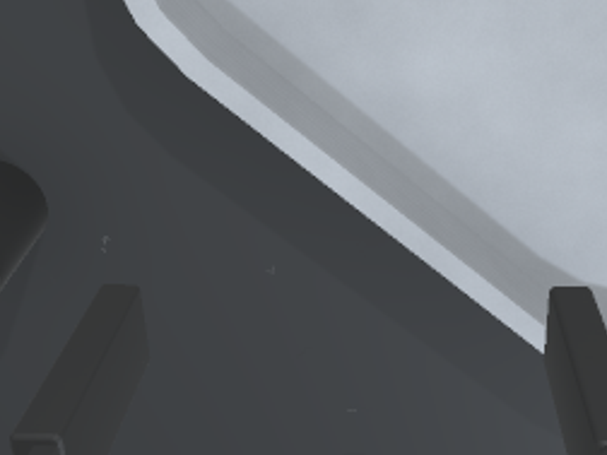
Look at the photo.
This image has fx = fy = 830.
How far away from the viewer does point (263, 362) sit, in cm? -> Its depth is about 29 centimetres.
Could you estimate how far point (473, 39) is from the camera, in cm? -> Its depth is about 22 centimetres.
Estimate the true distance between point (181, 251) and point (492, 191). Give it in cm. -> Approximately 10 centimetres.
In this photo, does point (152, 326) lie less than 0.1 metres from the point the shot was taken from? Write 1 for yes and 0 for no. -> 0
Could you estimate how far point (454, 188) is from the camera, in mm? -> Estimated at 241 millimetres.
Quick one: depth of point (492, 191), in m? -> The camera is 0.24 metres from point (492, 191).
